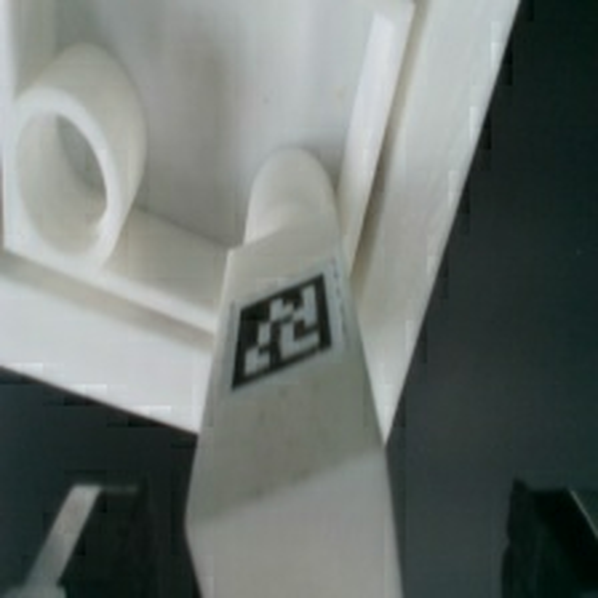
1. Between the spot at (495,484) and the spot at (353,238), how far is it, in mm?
121
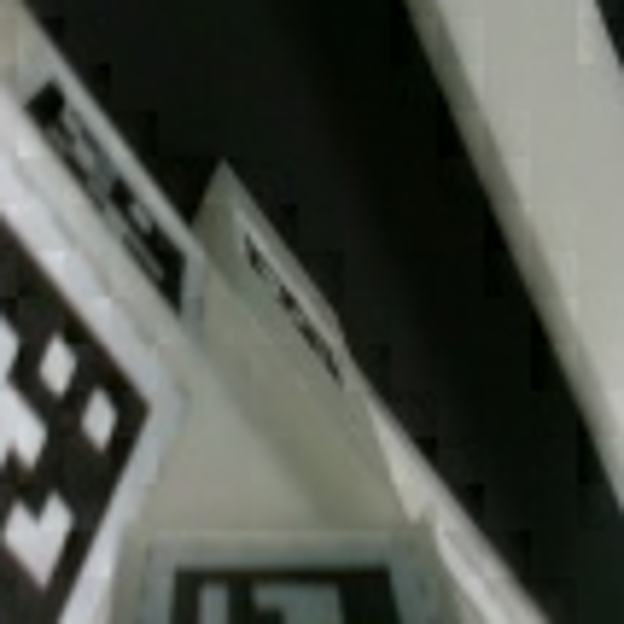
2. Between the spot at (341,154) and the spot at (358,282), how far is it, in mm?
15
